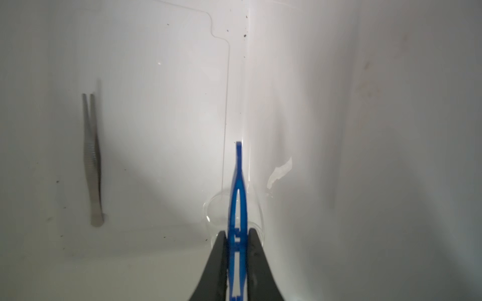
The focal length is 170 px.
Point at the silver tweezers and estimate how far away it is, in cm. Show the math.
Pixel: (91, 139)
Edge pixels: (89, 110), (95, 226)
Size in the image = √((95 − 89)² + (226 − 110)²) = 116 px
Physical size ≈ 10.7 cm
Depth = focal length × physical size / size in the image = 170 × 10.7 / 116 = 15.7 cm
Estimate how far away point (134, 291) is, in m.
0.19
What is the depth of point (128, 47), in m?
0.15
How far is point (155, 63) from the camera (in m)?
0.16
